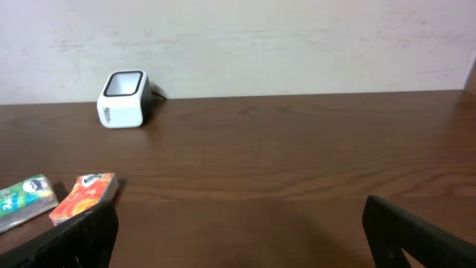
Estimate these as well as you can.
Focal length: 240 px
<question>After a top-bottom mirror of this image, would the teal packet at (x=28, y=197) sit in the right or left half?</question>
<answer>left</answer>
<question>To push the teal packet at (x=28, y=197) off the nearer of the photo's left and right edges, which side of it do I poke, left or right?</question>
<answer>right</answer>
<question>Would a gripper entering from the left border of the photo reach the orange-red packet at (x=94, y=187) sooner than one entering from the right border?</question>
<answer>yes</answer>
